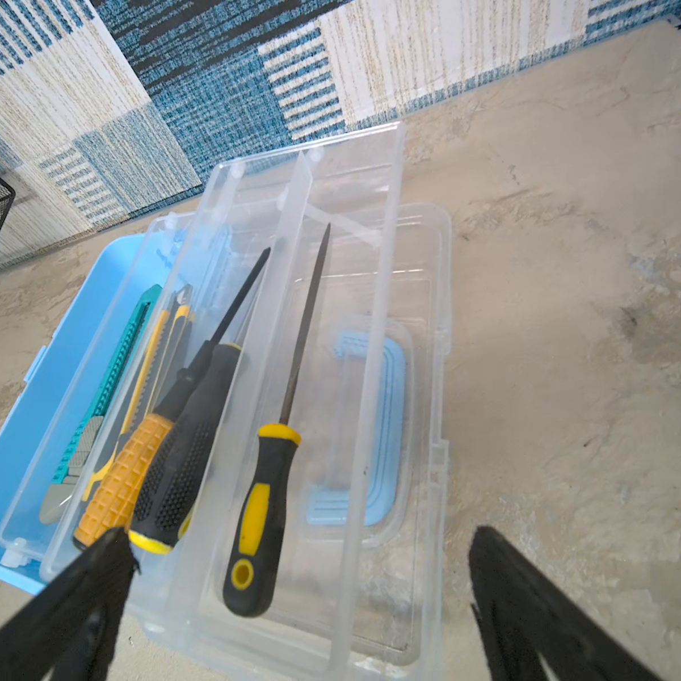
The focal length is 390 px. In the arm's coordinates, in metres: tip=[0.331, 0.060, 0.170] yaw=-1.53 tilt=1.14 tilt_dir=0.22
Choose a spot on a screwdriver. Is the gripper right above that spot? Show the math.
Screwdriver: at (258, 537)
Where the gripper would land: (401, 602)
Offset right in the picture ≈ -0.027 m
Offset up in the picture ≈ 0.012 m
Picture right, in the arm's axes = (cos(yaw), sin(yaw)) = (cos(-1.53), sin(-1.53)) = (0.041, -0.999)
Picture up, in the arm's axes = (-sin(yaw), cos(yaw)) = (0.999, 0.041)
Move = offset right × picture right + offset up × picture up = -0.027 × (0.041, -0.999) + 0.012 × (0.999, 0.041) = (0.011, 0.027) m
Goal = tip + move = (0.331, 0.060) + (0.011, 0.027) = (0.342, 0.087) m
Length of the move = √(0.011² + 0.027²) = 0.029 m
Lined up (within 0.02 m)? 0.029 ≥ 0.02, so no
